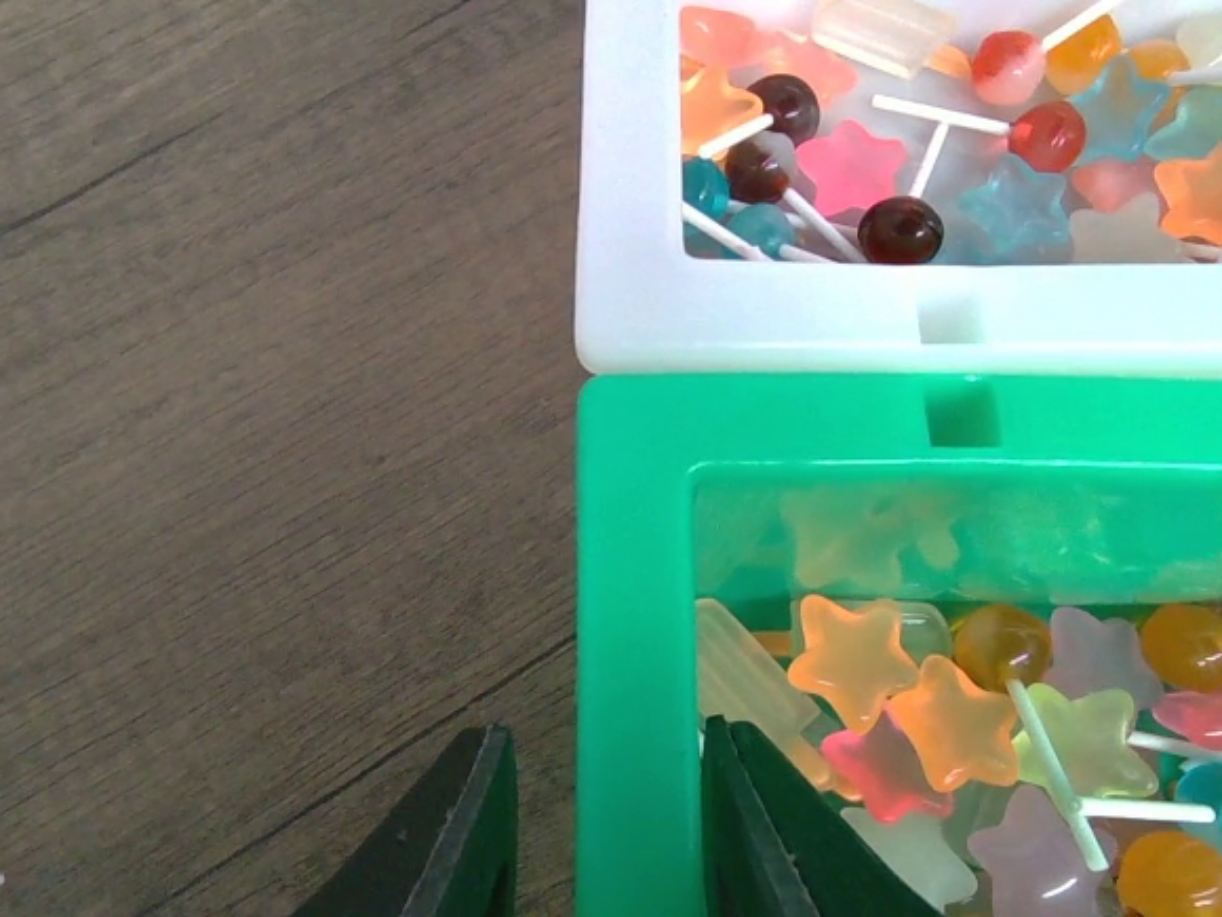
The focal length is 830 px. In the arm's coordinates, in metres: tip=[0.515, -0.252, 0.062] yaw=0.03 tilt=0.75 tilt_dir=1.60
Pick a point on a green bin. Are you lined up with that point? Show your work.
Green bin: pixel (639, 593)
Where the gripper would land if it went straight down: (610, 773)
Error right in the picture ≈ 0.002 m
Error up in the picture ≈ 0.016 m
Picture right, in the arm's axes = (cos(yaw), sin(yaw)) = (cos(0.03), sin(0.03)) = (1.000, 0.030)
Picture up, in the arm's axes = (-sin(yaw), cos(yaw)) = (-0.030, 1.000)
Move = error right × picture right + error up × picture up = 0.002 × (1.000, 0.030) + 0.016 × (-0.030, 1.000) = (0.002, 0.016) m
New position = tip + move = (0.515, -0.252) + (0.002, 0.016) = (0.517, -0.236) m
Distance to move = √(0.002² + 0.016²) = 0.016 m
Lined up (within 0.02 m)? 0.016 < 0.02, so yes
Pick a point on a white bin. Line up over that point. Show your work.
White bin: pixel (628, 171)
Where the gripper would land if it went straight down: (610, 773)
Error right in the picture ≈ 0.003 m
Error up in the picture ≈ 0.061 m
Picture right, in the arm's axes = (cos(yaw), sin(yaw)) = (cos(0.03), sin(0.03)) = (1.000, 0.030)
Picture up, in the arm's axes = (-sin(yaw), cos(yaw)) = (-0.030, 1.000)
Move = error right × picture right + error up × picture up = 0.003 × (1.000, 0.030) + 0.061 × (-0.030, 1.000) = (0.001, 0.061) m
New position = tip + move = (0.515, -0.252) + (0.001, 0.061) = (0.516, -0.191) m
Distance to move = √(0.001² + 0.061²) = 0.061 m
Lined up before the move (within 0.02 m)? 0.061 ≥ 0.02, so no
